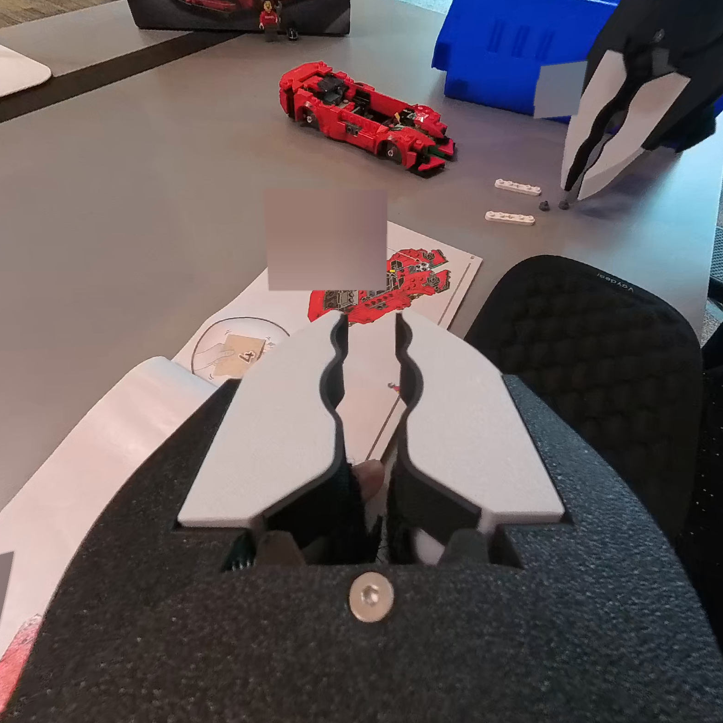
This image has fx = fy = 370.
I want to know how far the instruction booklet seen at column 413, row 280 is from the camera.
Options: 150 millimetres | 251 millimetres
251 millimetres
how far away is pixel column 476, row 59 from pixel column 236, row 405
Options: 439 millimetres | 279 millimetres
439 millimetres
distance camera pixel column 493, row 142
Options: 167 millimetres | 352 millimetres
352 millimetres
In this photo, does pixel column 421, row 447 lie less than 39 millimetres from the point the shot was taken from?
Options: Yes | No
No
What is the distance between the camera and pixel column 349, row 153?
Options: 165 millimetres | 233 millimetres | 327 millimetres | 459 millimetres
327 millimetres
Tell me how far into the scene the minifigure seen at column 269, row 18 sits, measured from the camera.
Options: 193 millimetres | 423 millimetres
423 millimetres
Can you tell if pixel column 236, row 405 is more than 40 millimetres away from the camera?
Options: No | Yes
Yes
